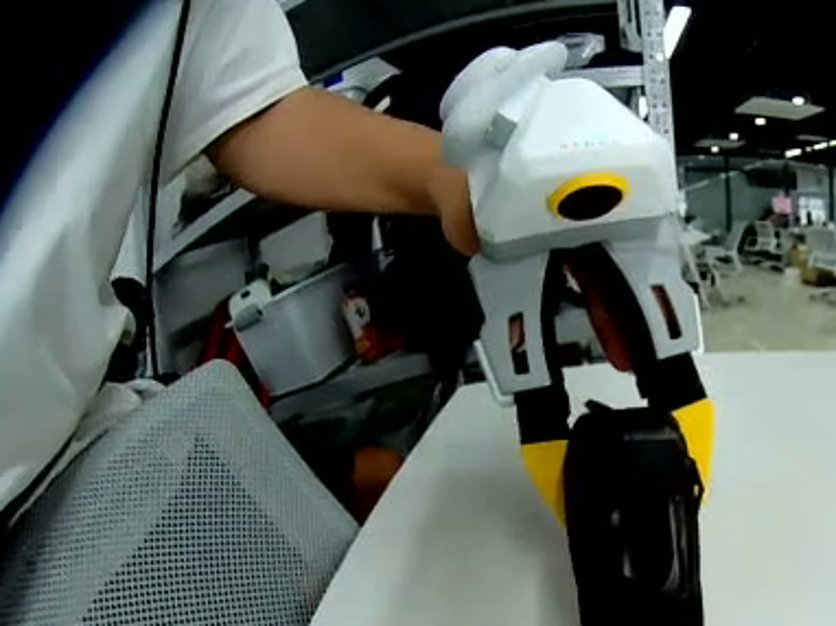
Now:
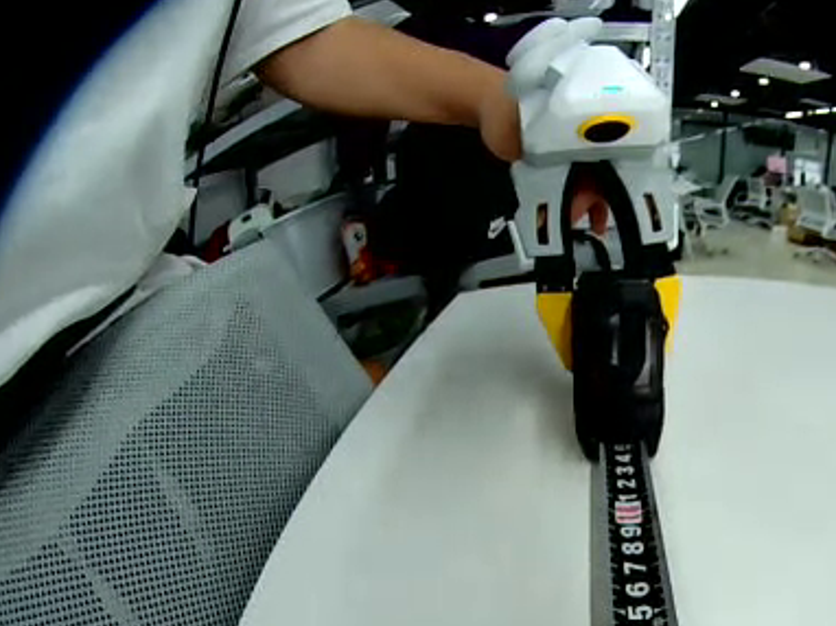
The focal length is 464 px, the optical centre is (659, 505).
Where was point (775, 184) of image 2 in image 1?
[783, 226]
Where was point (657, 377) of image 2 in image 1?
[691, 567]
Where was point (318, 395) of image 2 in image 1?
[296, 541]
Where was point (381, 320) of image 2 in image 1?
[395, 394]
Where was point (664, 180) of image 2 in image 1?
[675, 264]
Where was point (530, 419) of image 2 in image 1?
[538, 587]
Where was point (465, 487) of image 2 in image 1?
out of view
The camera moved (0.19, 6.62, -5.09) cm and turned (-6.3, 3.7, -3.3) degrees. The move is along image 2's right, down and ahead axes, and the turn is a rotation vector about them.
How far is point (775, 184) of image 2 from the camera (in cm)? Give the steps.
In image 1: (783, 226)
Lens distortion: too large to triangulate
Depth: about 442.9 cm
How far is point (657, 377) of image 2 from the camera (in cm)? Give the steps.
In image 1: (691, 567)
Lens distortion: small
With the camera's turn undone = (691, 567) rotated by (6.3, -3.7, 3.3) degrees = (659, 516)
Parallax in y = 516 - 377 = 139 px
Pixels from centre = 516 - 505 = 11 px
Depth = (focal length * move down - pixels from centre * move ahead) / parallax = (464 * 6.62 - 11 * (-5.09)) / 139 = (3071.68 - (-55.99)) / 139 = 3127.67 / 139 = 22.5 cm
